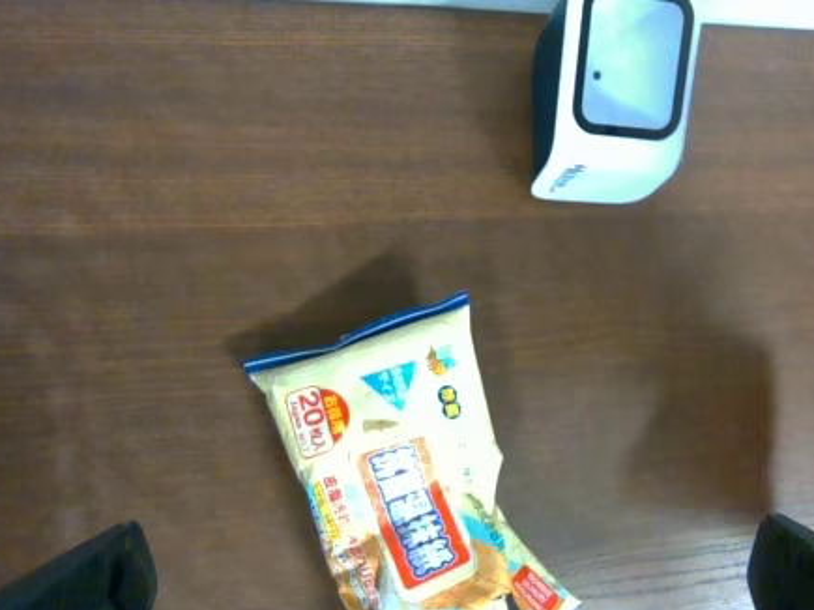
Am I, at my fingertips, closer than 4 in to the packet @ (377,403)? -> No.
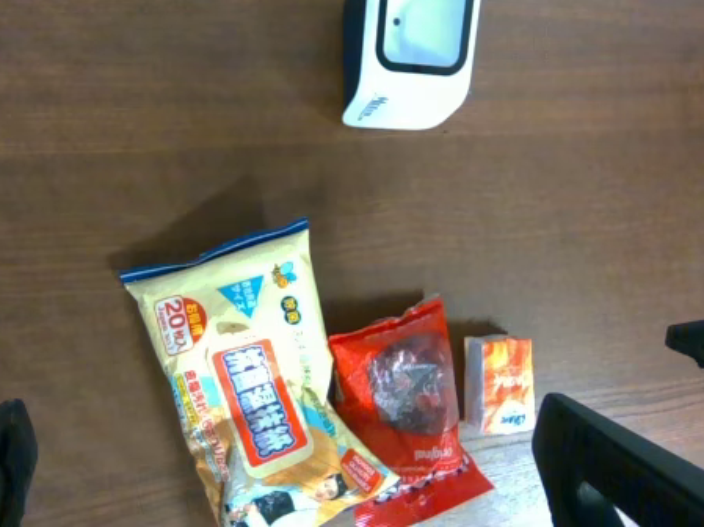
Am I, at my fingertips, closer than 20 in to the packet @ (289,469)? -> Yes.
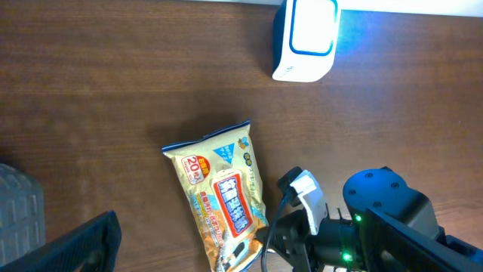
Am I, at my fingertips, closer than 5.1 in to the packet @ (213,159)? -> No.
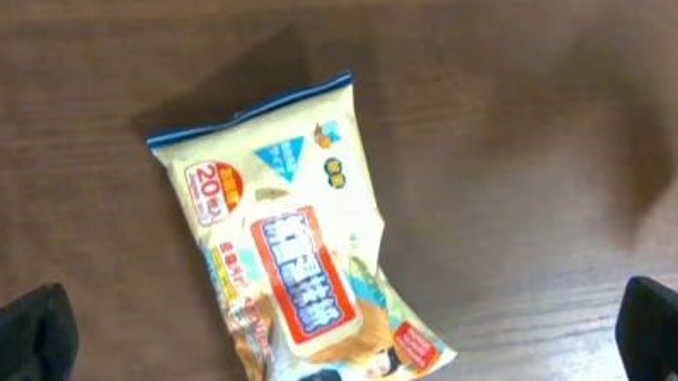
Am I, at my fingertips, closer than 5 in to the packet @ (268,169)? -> No.
